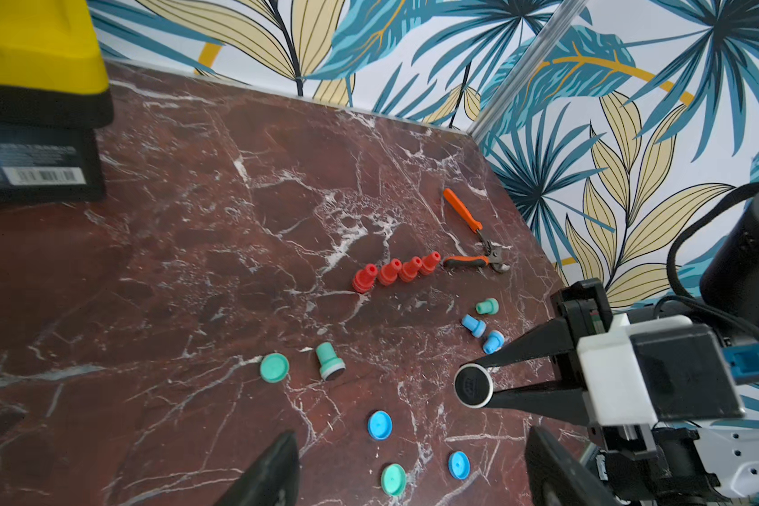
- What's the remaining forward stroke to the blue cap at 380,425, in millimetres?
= 166
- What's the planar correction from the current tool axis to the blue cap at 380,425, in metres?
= left by 0.037; down by 0.213
